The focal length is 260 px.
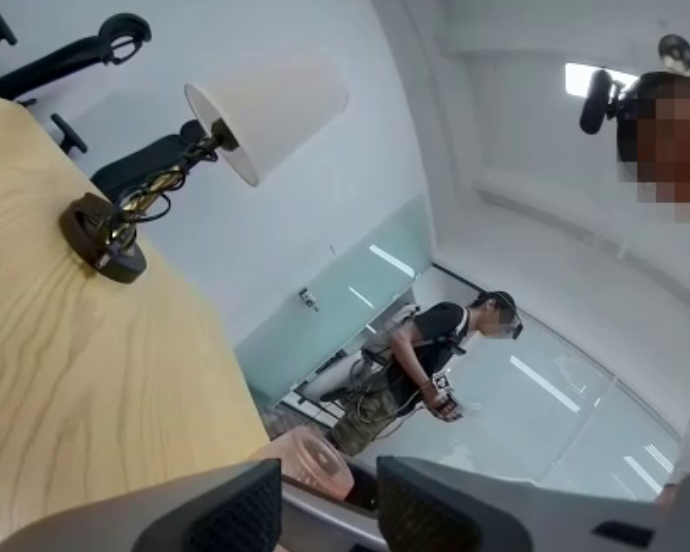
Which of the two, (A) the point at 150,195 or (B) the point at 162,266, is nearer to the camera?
(A) the point at 150,195

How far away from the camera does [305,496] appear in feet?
0.29

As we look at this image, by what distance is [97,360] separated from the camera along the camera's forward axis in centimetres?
13.8

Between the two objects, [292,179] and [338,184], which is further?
[338,184]

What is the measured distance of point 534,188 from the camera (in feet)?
7.67

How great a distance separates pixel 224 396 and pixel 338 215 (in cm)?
172.9

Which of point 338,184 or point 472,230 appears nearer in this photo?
point 338,184

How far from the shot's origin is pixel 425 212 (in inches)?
95.22

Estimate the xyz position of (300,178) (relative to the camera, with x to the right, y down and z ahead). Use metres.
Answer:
(-0.272, -0.632, 1.635)

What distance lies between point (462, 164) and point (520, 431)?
250.2 centimetres

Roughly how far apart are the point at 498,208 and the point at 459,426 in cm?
253.4

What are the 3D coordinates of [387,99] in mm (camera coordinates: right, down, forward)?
(317, -1290, 1771)

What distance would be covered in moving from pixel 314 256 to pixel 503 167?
2257 mm

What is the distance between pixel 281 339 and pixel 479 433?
65.65 inches

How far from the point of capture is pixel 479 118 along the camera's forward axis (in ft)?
7.82

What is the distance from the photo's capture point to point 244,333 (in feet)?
5.83

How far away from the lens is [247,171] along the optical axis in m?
0.32

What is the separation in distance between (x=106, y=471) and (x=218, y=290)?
163.5 centimetres

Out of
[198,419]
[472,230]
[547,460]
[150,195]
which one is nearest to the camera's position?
[198,419]

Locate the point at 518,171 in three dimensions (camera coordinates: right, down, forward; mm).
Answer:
(1773, -1143, 2423)

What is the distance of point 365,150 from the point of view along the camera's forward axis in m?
1.83

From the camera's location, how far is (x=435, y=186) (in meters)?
2.51

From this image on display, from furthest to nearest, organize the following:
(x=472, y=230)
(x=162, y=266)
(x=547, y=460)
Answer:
1. (x=472, y=230)
2. (x=547, y=460)
3. (x=162, y=266)
